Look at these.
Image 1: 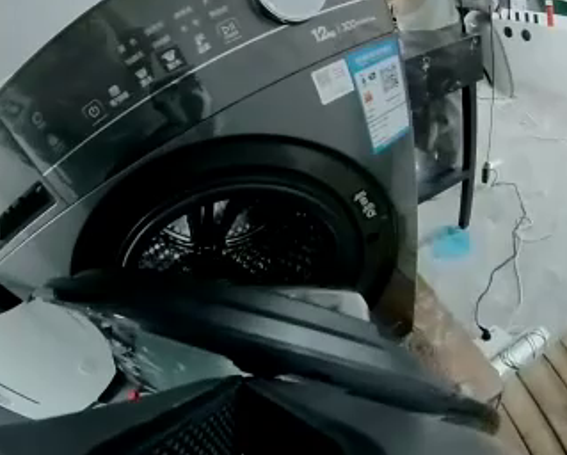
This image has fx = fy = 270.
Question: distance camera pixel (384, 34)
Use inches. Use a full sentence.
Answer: Pixel (384, 34) lies at roughly 9.3 in from the camera.

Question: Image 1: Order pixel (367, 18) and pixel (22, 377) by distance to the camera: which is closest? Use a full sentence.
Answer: Looking at pixel (367, 18) and pixel (22, 377), the camera sits closer to pixel (367, 18).

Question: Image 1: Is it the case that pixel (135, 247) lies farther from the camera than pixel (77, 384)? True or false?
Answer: False.

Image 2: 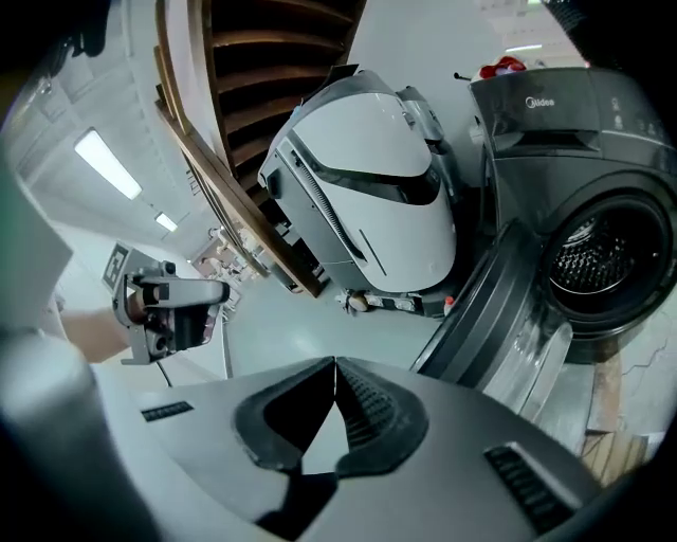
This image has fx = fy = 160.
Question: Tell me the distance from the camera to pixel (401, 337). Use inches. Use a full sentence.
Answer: The distance from the camera to pixel (401, 337) is 32.3 in.

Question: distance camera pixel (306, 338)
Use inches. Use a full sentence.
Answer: From the look of it, pixel (306, 338) is 49.9 in from the camera.

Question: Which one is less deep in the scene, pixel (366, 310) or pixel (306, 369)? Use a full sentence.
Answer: Of pixel (366, 310) and pixel (306, 369), nearest the camera position is pixel (306, 369).

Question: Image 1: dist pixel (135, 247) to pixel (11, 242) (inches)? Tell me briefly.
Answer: Straight-line distance, pixel (135, 247) to pixel (11, 242): 6.3 in.

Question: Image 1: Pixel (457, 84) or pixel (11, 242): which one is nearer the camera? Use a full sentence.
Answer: Between pixel (457, 84) and pixel (11, 242), the one closer to the camera is pixel (11, 242).

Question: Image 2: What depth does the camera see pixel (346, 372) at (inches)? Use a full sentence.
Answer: The distance between the camera and pixel (346, 372) comes out to 3.6 in.

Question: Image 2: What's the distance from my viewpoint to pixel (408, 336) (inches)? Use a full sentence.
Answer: Measured from the camera, pixel (408, 336) is 31.4 in away.

